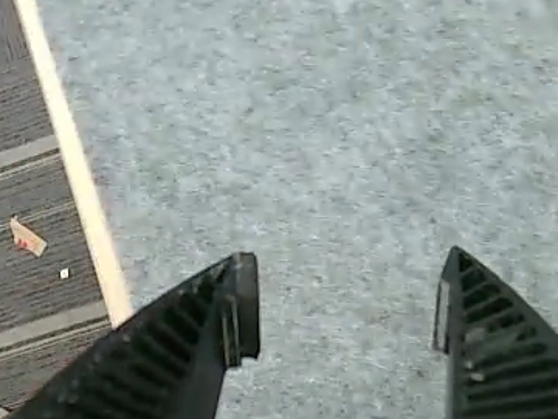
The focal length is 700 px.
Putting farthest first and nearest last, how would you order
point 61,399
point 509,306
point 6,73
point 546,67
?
point 6,73 > point 546,67 > point 509,306 > point 61,399

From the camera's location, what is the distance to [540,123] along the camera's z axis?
0.643 feet

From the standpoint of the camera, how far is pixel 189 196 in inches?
8.27

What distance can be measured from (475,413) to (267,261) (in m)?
0.122

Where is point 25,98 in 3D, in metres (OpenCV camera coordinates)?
(-0.296, -0.130, 0.822)

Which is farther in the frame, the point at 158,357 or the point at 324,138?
the point at 324,138

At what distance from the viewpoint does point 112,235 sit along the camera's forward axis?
21.4 centimetres

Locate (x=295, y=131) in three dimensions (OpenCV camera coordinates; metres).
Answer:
(0.005, -0.023, 0.205)

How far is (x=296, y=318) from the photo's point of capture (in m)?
0.207

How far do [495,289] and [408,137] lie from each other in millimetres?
90

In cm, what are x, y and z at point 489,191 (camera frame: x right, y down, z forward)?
(5.9, -0.5, 19.8)

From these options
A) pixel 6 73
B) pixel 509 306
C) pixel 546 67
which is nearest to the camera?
pixel 509 306

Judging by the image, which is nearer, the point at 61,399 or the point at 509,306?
the point at 61,399

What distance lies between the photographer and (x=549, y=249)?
0.196 m

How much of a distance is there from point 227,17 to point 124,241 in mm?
74

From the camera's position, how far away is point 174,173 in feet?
0.691

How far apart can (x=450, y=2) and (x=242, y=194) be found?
0.269ft

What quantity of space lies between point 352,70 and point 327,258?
5.5cm

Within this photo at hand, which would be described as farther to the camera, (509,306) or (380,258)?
(380,258)

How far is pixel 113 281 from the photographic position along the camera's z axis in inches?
8.41

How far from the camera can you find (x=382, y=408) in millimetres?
204

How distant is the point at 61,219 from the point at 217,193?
2.150 feet

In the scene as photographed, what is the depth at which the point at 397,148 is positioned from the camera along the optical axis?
0.661ft
